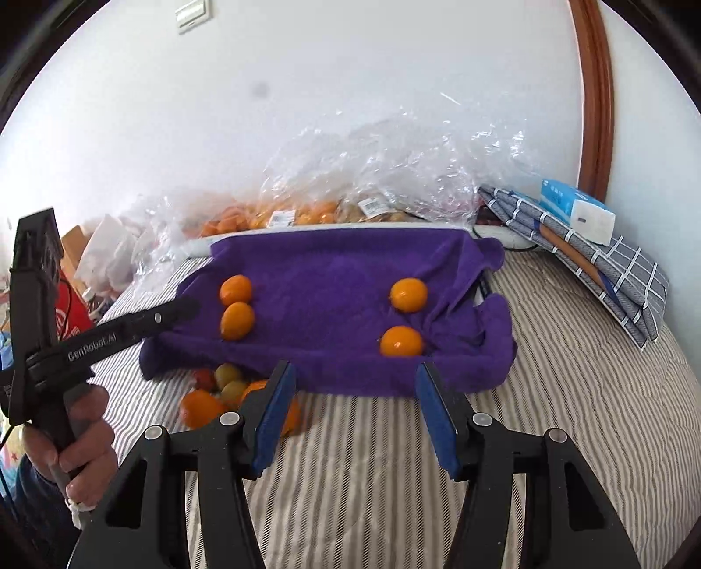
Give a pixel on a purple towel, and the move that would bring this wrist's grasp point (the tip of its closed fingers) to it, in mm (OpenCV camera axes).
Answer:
(333,271), offset (-25, -68, 195)

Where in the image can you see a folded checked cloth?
(614, 266)

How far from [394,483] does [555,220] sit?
0.329 meters

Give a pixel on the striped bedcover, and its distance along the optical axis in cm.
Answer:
(570, 394), 16.2 cm

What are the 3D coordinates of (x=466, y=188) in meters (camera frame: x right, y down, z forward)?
(0.151, -0.145, 0.321)

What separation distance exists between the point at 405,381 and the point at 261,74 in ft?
1.792

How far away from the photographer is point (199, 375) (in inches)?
7.97

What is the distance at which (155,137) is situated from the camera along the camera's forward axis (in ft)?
1.377

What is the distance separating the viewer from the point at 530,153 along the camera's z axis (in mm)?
399

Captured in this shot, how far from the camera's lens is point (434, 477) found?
0.463 feet

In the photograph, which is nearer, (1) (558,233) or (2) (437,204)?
(1) (558,233)

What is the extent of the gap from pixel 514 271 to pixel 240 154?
1.715 ft

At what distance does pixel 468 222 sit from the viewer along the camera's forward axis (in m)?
0.318

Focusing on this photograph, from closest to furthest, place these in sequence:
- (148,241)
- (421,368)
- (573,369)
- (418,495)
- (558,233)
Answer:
(421,368) → (418,495) → (573,369) → (558,233) → (148,241)

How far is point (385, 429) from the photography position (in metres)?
0.175

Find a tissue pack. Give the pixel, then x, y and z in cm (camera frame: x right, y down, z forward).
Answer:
(578, 209), at (32.0, -12.4, 27.0)

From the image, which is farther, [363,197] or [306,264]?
[363,197]

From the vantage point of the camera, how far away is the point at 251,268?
354mm

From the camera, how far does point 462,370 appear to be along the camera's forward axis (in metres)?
0.170

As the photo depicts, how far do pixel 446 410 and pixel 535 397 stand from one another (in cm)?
15.1

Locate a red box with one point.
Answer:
(75, 306)

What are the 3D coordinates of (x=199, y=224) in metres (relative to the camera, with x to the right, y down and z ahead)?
(-0.274, -0.128, 0.412)
